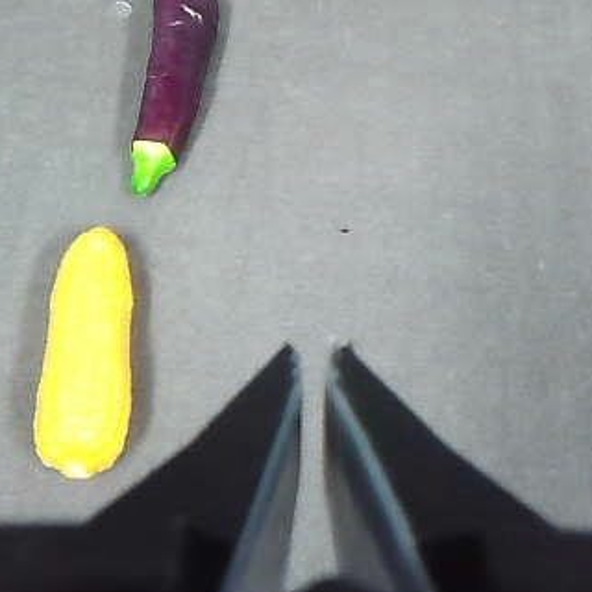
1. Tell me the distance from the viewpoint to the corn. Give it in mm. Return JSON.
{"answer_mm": 397}
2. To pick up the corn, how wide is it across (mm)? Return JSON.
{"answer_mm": 40}
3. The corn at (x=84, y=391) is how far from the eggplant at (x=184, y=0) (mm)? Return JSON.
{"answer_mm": 258}
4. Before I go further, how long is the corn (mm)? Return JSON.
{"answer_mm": 130}
